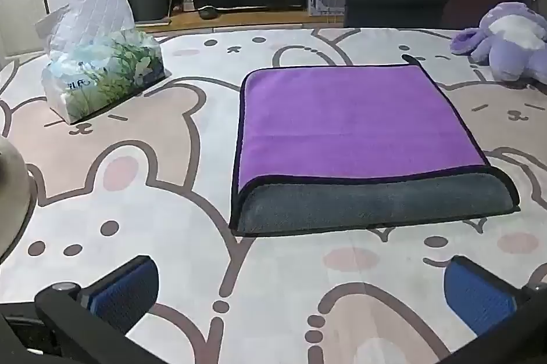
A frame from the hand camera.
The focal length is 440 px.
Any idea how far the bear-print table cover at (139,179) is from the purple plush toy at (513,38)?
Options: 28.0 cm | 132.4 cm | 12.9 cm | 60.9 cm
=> 60.9 cm
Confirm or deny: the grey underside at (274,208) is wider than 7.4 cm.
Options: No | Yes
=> No
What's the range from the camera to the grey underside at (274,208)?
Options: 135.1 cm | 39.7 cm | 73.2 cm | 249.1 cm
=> 39.7 cm
